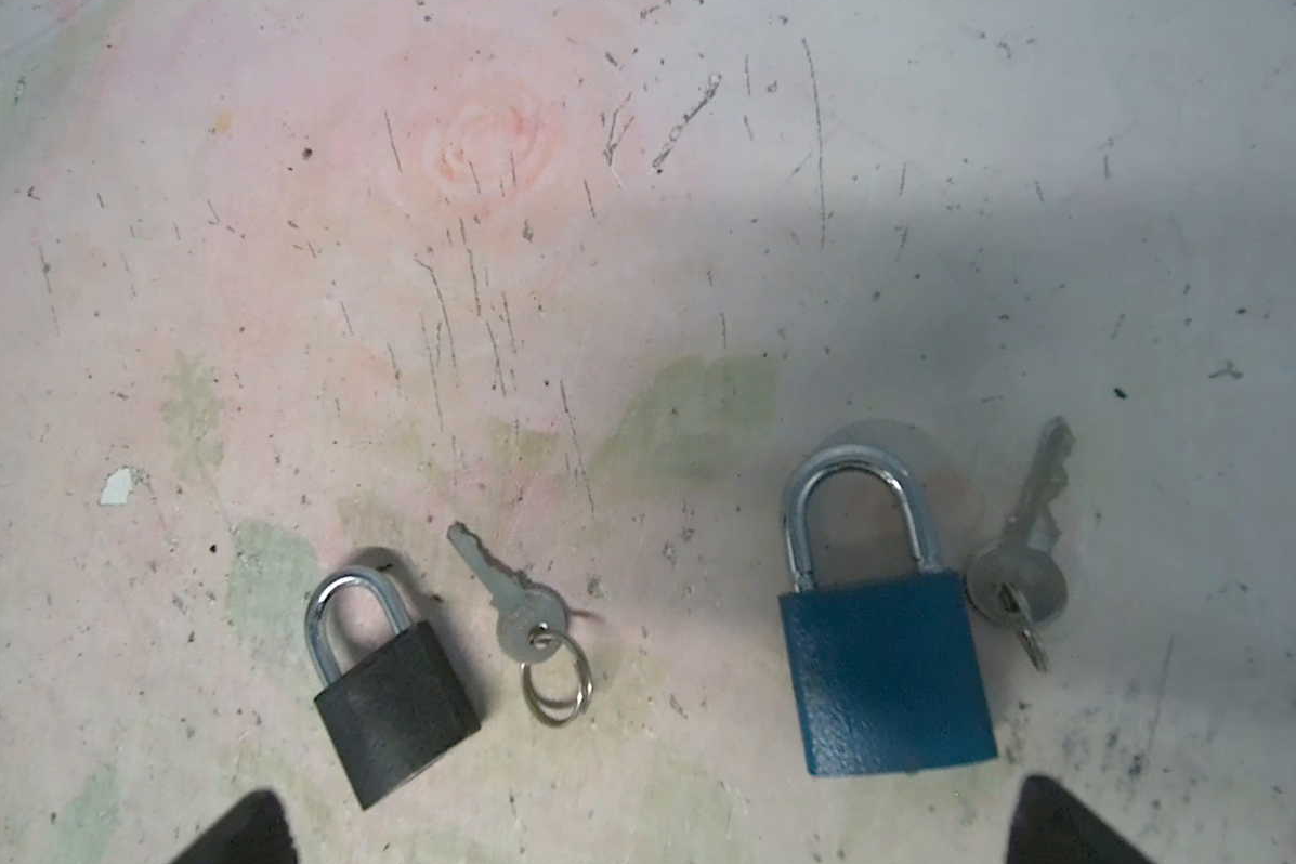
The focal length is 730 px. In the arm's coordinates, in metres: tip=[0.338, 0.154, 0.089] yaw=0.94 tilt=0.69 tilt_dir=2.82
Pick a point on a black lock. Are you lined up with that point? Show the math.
Black lock: pixel (396, 697)
Spot straight below the gripper: (715, 704)
Error right in the image ≈ -0.074 m
Error up in the image ≈ 0.002 m
Image right, in the arm's axes = (cos(yaw), sin(yaw)) = (cos(0.94), sin(0.94)) = (0.590, 0.808)
Image up, in the arm's axes = (-sin(yaw), cos(yaw)) = (-0.808, 0.590)
Move = error right × image right + error up × image up = -0.074 × (0.590, 0.808) + 0.002 × (-0.808, 0.590) = (-0.045, -0.059) m
Goal = tip + move = (0.338, 0.154) + (-0.045, -0.059) = (0.293, 0.095) m
Length of the move = √((-0.045)² + (-0.059)²) = 0.074 m
Lined up (within 0.02 m)? 0.074 ≥ 0.02, so no
